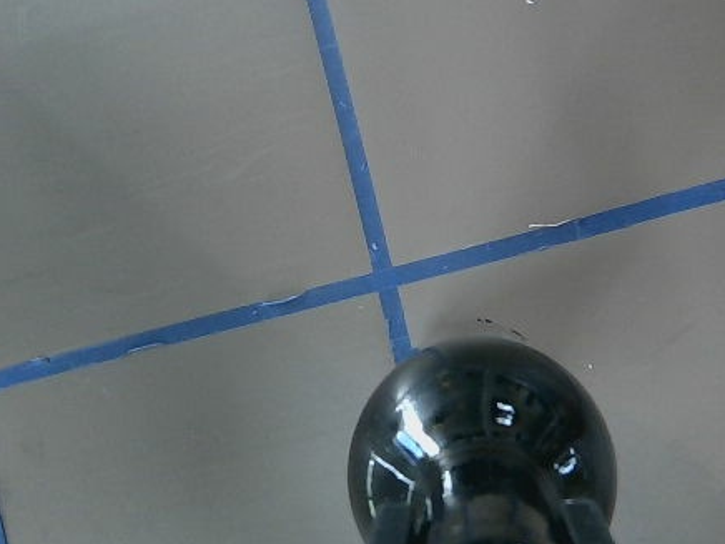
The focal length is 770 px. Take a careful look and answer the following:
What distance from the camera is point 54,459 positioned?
1.413 ft

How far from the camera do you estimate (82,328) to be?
1.398ft

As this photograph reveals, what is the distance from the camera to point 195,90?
0.410 metres

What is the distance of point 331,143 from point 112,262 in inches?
5.29

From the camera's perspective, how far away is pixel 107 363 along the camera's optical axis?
42.3 centimetres

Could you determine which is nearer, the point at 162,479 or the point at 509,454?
the point at 509,454

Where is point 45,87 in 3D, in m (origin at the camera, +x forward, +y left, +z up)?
(0.430, 0.170, 0.100)

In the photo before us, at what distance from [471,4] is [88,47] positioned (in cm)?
20.6

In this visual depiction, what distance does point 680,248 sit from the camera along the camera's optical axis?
1.165 ft

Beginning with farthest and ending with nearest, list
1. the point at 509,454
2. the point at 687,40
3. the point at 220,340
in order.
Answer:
the point at 220,340
the point at 687,40
the point at 509,454

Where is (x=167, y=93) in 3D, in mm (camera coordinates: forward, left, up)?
(414, 102, 94)

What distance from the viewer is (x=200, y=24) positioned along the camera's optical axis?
0.409 meters

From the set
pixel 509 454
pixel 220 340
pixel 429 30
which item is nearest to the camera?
pixel 509 454

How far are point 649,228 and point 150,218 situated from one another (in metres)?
0.256

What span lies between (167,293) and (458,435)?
0.258 meters

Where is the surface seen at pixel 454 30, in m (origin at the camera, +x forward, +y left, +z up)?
(0.379, -0.046, 0.120)

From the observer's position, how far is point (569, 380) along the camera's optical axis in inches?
8.42

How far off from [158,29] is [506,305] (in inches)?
9.16

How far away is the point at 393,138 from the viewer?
387 millimetres

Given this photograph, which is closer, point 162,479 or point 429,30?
point 429,30

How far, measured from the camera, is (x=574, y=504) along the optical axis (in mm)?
151

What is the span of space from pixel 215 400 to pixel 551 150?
214 millimetres

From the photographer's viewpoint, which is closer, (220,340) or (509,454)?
(509,454)
